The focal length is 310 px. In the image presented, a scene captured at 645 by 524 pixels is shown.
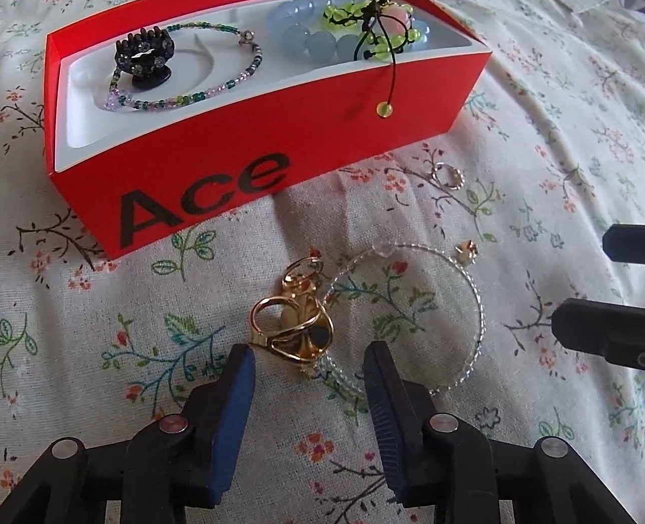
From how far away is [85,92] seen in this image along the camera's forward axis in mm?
109

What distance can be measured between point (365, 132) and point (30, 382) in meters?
0.17

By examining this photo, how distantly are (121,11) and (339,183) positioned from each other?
0.421 feet

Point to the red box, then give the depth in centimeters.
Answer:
[232, 150], 11.5 centimeters

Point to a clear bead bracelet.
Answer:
[473,295]

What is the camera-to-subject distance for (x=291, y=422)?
116 mm

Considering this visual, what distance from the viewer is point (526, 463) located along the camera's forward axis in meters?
0.07

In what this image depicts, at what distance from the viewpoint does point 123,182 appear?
0.324 ft

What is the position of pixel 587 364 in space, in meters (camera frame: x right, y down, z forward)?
(0.122, 0.048, 0.134)

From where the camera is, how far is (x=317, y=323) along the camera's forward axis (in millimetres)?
131

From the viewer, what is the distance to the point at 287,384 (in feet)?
0.40

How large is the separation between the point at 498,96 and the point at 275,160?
17.6cm

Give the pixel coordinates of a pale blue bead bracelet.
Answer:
[297,34]

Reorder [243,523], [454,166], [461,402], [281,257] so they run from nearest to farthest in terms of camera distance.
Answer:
[243,523] → [461,402] → [281,257] → [454,166]

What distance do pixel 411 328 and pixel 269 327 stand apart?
0.171 ft

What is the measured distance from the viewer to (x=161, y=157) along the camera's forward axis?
9.9cm

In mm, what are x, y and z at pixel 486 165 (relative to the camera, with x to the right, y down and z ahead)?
(86, -50, 177)

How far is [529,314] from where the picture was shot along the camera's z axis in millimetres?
142

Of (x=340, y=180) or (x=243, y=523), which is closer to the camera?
(x=243, y=523)

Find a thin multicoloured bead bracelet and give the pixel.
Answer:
[191,79]

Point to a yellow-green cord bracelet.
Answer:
[362, 21]

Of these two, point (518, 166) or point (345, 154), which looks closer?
point (345, 154)
